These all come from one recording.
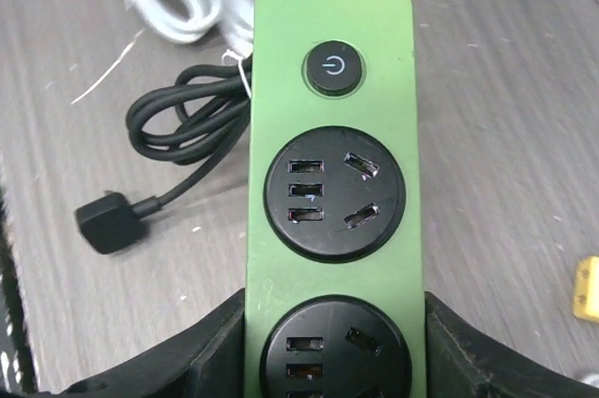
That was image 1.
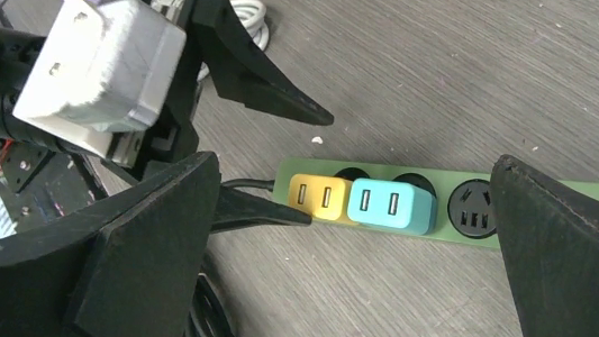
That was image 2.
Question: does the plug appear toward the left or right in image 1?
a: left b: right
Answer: a

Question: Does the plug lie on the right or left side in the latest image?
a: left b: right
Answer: b

